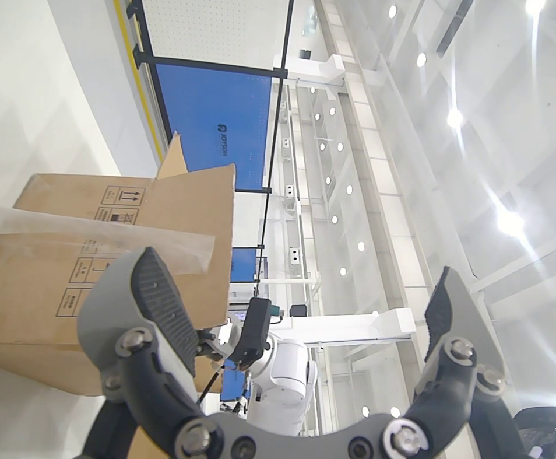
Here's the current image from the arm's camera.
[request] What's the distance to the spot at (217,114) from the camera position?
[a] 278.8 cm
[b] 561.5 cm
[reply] [a] 278.8 cm
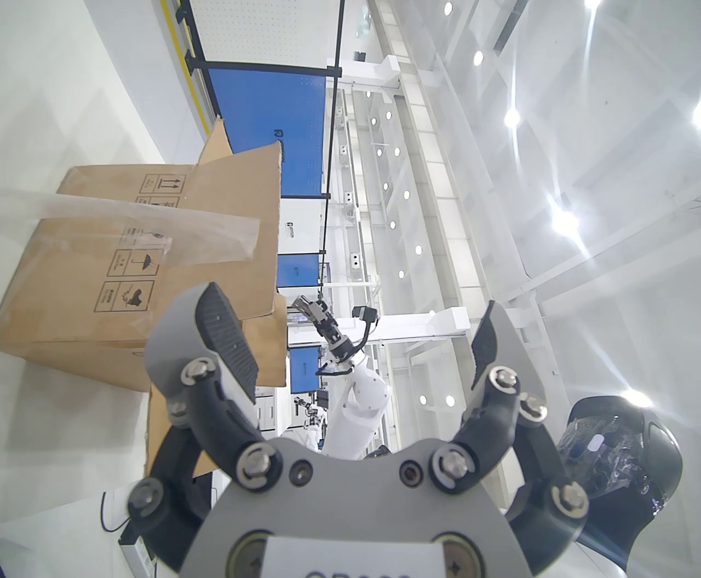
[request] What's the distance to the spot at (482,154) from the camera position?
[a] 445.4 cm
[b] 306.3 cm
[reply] [a] 445.4 cm
